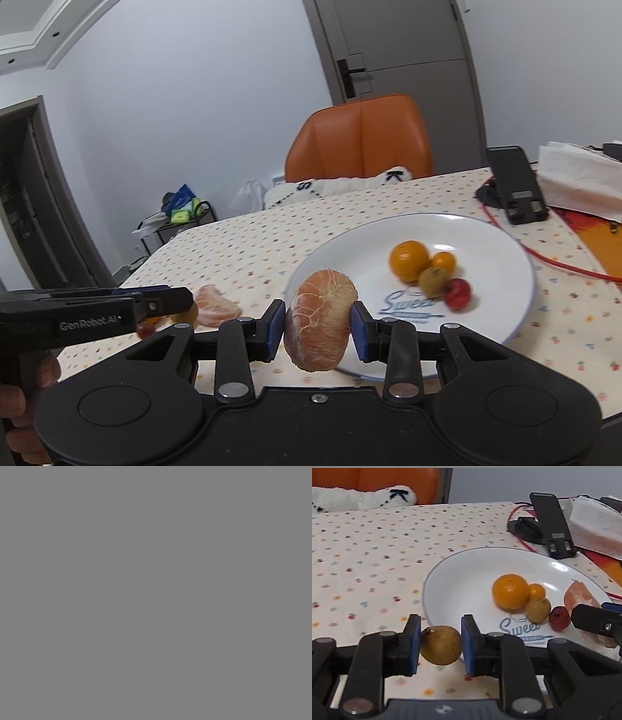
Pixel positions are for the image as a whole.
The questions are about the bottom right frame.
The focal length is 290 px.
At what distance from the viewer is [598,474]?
34.91 inches

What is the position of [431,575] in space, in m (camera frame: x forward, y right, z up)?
(0.280, -0.034, 0.018)

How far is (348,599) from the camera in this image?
285 mm

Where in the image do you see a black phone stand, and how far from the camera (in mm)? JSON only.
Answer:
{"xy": [551, 522], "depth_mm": 444}

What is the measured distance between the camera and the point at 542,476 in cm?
112.2

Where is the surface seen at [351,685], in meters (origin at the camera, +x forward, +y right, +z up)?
(0.071, -0.030, -0.025)

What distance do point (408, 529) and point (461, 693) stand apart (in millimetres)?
289

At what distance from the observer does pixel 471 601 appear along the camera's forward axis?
1.004ft

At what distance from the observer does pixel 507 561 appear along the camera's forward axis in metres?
0.34

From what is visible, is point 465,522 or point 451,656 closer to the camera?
point 451,656

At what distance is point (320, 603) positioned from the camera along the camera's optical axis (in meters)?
0.27

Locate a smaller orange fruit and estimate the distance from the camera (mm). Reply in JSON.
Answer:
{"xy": [536, 592], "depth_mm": 304}

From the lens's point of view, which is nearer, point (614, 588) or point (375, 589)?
point (375, 589)

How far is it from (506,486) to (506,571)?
1.13m

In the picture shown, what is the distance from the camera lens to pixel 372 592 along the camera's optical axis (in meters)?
0.30

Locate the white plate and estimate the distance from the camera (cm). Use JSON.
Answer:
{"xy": [457, 581], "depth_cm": 30.6}

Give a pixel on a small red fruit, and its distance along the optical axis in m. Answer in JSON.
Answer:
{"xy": [559, 619], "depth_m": 0.284}

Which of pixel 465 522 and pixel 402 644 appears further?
pixel 465 522

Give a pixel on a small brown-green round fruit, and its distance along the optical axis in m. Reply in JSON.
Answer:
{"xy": [442, 645], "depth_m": 0.145}

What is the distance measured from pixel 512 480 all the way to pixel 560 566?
42.93 inches

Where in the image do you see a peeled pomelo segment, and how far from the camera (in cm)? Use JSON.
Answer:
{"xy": [580, 593], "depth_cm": 22.3}

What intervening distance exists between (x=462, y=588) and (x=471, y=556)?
4.3 cm

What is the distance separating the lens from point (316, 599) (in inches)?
10.83
